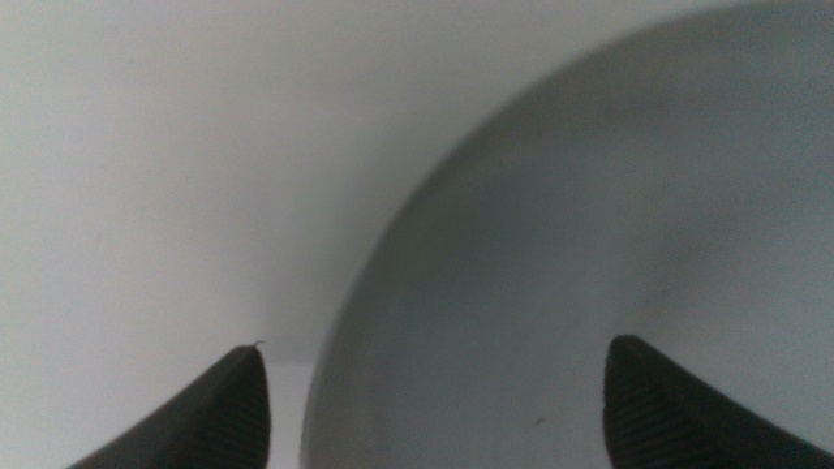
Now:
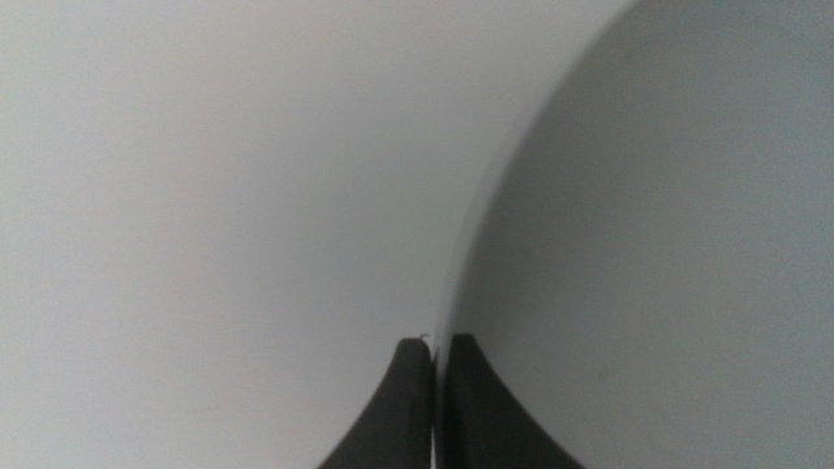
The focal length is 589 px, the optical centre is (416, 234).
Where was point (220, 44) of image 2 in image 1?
[297, 38]
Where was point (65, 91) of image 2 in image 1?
[88, 100]
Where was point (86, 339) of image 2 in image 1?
[115, 422]
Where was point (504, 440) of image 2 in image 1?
on the gripper
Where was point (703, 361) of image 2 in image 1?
out of view
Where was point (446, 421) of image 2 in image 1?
on the gripper
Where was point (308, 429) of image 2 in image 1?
out of view
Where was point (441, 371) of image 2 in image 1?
on the gripper
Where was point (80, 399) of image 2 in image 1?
out of view
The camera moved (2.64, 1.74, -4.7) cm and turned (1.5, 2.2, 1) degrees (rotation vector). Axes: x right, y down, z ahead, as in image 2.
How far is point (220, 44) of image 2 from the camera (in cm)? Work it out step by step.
In image 1: (297, 38)
Lens distortion: small
With the camera's turn undone = (297, 38) rotated by (-1.5, -2.2, -1) degrees = (271, 56)
Shift in x = 271 - 220 = 51 px
Pixels from centre = 271 - 416 = -145 px
Depth = (focal length × move right - pixels from centre × move ahead) / shift = (589 × 2.64 - (-145) × (-4.7)) / 51 = (1554.96 - 681.5) / 51 = 873.46 / 51 = 17.1 cm
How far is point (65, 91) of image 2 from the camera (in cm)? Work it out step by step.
In image 1: (88, 100)
Lens distortion: small
With the camera's turn undone = (88, 100) rotated by (-1.5, -2.2, -1) degrees = (57, 119)
Shift in y = 119 - 91 = 28 px
Pixels from centre = 119 - 234 = -115 px
Depth = (focal length × move down - pixels from centre × move ahead) / shift = (589 × 1.74 - (-115) × (-4.7)) / 28 = (1024.86 - 540.5) / 28 = 484.36 / 28 = 17.3 cm
